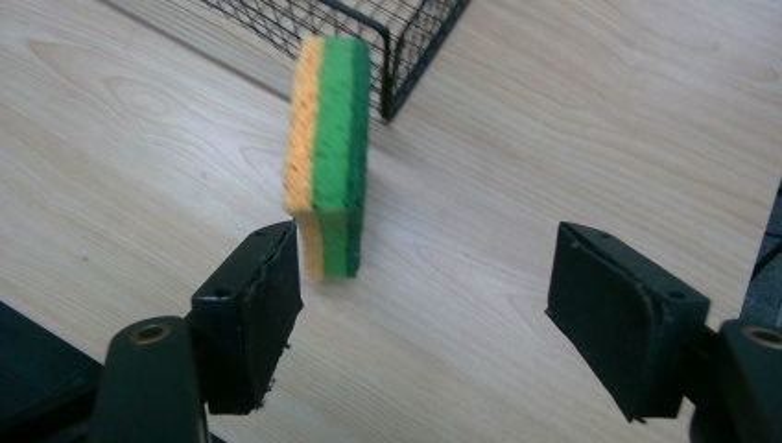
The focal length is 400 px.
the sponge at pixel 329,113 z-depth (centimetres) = 13.4
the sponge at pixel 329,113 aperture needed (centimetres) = 2.6
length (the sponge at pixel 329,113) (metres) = 0.103
